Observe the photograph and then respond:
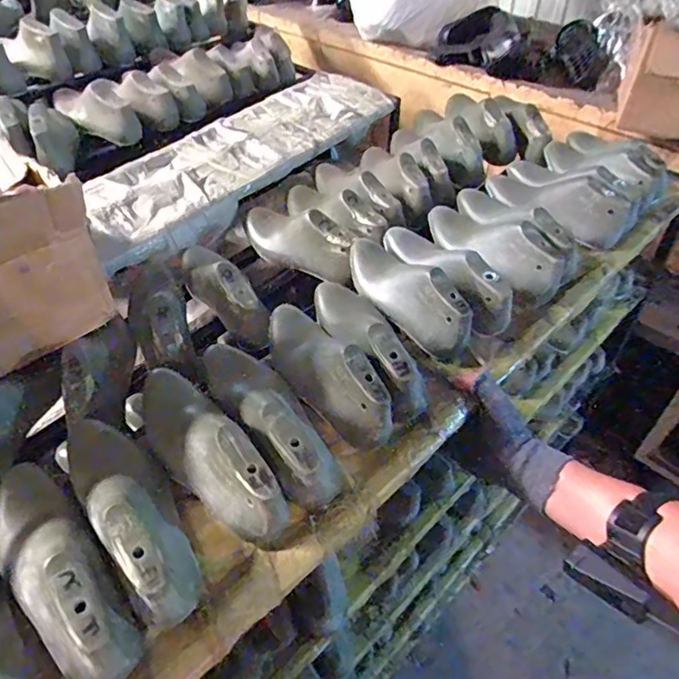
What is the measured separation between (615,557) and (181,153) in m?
0.945

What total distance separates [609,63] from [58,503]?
1465mm

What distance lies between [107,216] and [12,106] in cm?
39.9

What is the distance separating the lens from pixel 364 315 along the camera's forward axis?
0.667 metres

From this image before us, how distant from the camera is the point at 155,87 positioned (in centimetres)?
114.4

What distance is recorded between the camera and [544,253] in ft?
2.322

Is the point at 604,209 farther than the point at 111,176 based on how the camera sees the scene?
No

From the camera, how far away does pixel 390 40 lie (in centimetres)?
152.3

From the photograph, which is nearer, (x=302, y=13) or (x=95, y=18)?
(x=95, y=18)

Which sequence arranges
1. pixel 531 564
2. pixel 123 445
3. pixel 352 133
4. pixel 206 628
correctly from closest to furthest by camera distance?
pixel 206 628, pixel 123 445, pixel 352 133, pixel 531 564

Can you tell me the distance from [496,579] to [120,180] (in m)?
1.293

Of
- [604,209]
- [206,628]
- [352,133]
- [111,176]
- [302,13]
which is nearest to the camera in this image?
[206,628]

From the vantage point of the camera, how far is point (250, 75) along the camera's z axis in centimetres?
129.8

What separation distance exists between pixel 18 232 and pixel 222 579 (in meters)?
0.395

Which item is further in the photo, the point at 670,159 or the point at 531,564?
the point at 531,564

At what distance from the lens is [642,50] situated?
113.7cm

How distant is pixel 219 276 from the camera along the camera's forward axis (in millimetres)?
736

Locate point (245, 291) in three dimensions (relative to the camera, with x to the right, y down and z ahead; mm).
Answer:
(-127, -64, 727)

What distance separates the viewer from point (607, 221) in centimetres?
81.1

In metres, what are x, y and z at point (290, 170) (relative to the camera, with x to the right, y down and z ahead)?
(-0.093, -0.318, 1.018)

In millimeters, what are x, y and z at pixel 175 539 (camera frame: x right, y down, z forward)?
(-140, 171, 461)

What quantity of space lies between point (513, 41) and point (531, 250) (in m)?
0.883

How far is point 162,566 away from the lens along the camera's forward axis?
41.3 cm
